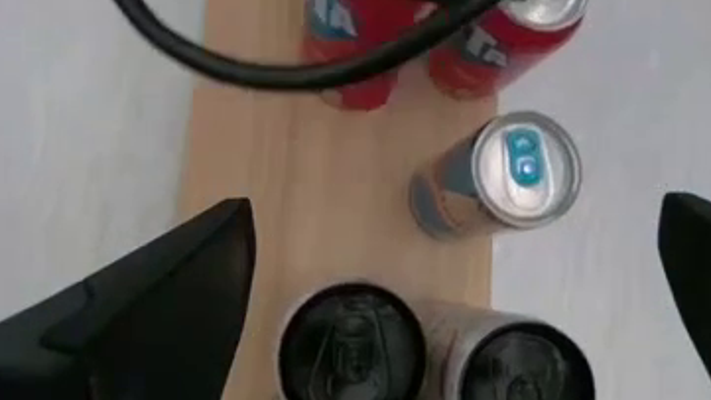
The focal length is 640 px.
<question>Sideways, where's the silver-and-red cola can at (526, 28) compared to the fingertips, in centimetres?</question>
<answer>5.3 centimetres to the right.</answer>
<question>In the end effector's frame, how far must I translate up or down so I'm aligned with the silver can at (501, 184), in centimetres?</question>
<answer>6.3 centimetres down.</answer>
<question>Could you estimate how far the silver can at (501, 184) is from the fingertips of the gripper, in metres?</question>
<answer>0.171 metres.</answer>
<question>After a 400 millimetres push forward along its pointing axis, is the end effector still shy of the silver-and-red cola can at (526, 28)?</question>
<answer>No.</answer>
